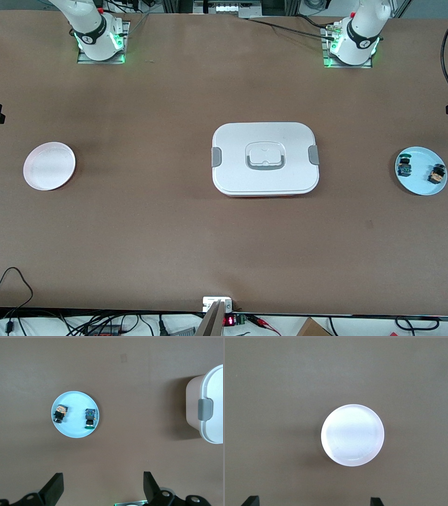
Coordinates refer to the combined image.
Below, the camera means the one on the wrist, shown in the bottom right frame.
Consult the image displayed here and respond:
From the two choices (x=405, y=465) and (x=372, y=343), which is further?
(x=405, y=465)

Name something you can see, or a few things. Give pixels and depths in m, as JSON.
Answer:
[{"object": "empty pink plate", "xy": [352, 435], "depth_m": 0.565}]

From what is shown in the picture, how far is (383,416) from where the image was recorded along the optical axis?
22.37 inches

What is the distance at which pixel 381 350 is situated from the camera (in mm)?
547

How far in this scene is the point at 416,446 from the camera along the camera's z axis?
584mm

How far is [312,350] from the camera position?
53.7cm

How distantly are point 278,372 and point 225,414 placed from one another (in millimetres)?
201

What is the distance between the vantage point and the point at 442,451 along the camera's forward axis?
590 millimetres

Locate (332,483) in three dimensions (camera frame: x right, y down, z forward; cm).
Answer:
(-1.2, 19.5, 58.4)

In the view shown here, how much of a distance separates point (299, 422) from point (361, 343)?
0.283 metres

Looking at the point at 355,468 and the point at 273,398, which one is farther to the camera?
the point at 355,468

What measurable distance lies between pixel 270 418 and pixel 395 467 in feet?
1.343

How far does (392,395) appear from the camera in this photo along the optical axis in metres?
0.563

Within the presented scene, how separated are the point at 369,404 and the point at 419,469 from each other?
0.263 metres

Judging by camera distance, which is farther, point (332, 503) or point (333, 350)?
point (332, 503)

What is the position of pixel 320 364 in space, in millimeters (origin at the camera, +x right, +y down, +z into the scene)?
(-45, -161, 542)

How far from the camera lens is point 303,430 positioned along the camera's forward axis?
56.0 centimetres

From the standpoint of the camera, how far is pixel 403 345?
0.549 metres
